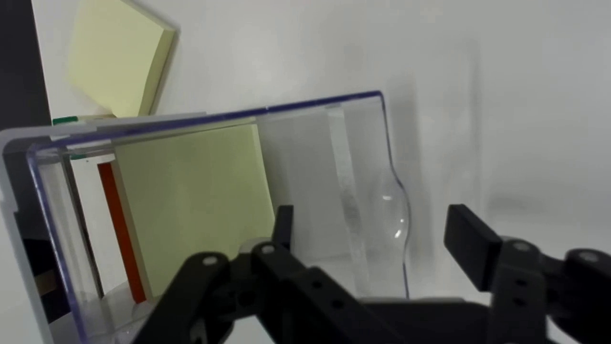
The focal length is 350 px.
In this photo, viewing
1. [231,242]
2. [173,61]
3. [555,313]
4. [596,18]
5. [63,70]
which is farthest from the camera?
[63,70]

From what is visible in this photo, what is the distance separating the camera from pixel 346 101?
19.6cm

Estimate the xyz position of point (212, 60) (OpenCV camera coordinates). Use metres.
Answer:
(-0.062, -0.074, 0.227)

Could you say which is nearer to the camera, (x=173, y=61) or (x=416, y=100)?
(x=416, y=100)

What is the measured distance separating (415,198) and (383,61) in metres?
0.07

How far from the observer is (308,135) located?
20.9 centimetres

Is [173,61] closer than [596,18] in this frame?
No

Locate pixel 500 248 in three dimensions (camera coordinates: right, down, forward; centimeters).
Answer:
(6.7, 2.6, 12.3)

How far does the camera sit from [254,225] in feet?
0.68

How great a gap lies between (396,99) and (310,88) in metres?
0.05

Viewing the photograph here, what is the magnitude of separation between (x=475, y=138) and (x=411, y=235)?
62mm

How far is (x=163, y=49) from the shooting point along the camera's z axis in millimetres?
239

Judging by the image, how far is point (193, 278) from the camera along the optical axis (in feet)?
0.34

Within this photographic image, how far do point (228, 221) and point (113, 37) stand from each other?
0.17m

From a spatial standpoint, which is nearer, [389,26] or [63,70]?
[389,26]

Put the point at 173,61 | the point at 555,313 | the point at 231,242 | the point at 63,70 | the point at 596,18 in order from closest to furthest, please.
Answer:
the point at 555,313, the point at 596,18, the point at 231,242, the point at 173,61, the point at 63,70

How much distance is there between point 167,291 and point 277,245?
3.9cm

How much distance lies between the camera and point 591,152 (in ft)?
0.52

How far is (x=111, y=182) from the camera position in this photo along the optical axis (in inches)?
6.49

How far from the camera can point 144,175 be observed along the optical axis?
171 mm

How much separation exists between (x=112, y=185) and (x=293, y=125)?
10.1 cm

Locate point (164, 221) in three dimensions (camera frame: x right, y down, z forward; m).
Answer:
(-0.072, 0.024, 0.176)

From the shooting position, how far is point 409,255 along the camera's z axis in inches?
7.82
